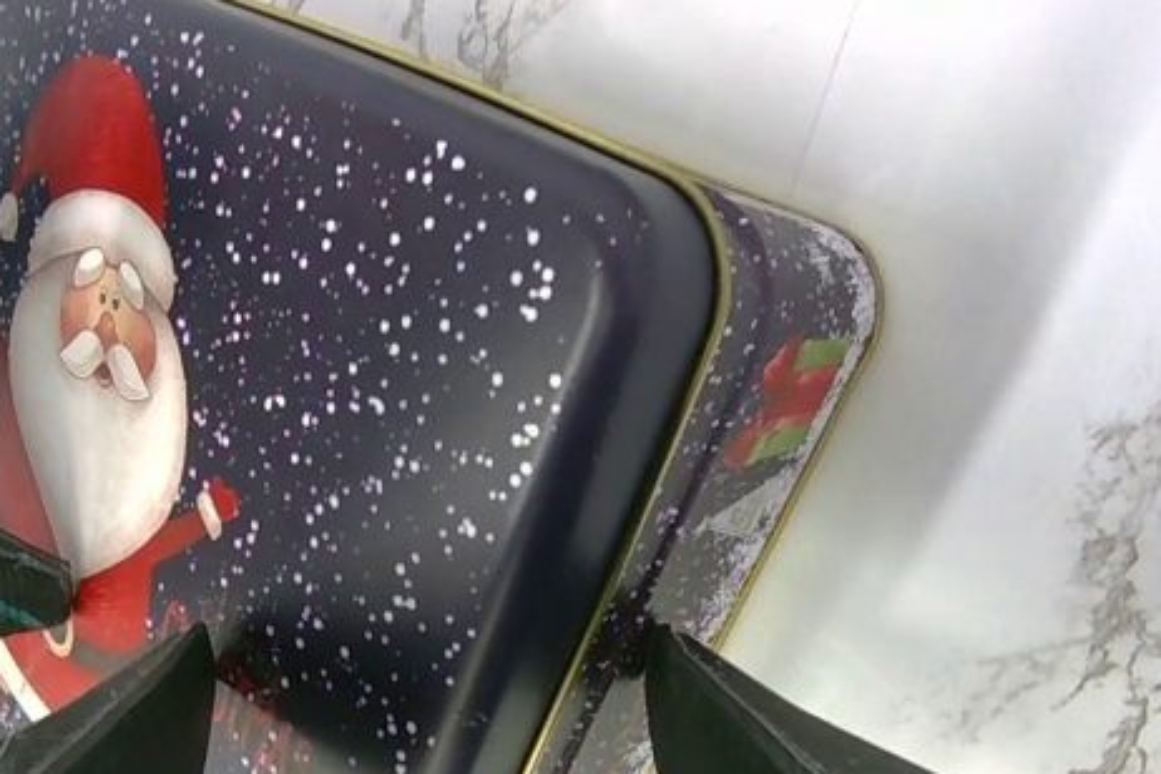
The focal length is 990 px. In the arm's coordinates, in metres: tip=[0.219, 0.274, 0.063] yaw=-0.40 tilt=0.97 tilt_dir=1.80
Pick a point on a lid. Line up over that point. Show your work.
Lid: pixel (390, 420)
Where the gripper would land: (425, 659)
Gap right in the image ~ 0.010 m, after correcting for the viewing angle (in raw pixels, the point is left of the landing spot)
Gap up in the image ~ 0.037 m
Image right, in the arm's axes = (cos(yaw), sin(yaw)) = (cos(-0.40), sin(-0.40)) = (0.921, -0.389)
Image up, in the arm's axes = (-sin(yaw), cos(yaw)) = (0.389, 0.921)
Move = gap right * image right + gap up * image up = 0.010 * (0.921, -0.389) + 0.037 * (0.389, 0.921) = (0.024, 0.030) m
Target = tip + move = (0.219, 0.274) + (0.024, 0.030) = (0.243, 0.304) m
Length of the move = sqrt(0.024**2 + 0.030**2) = 0.038 m
Lined up already (within 0.02 m)? 0.038 >= 0.02, so no
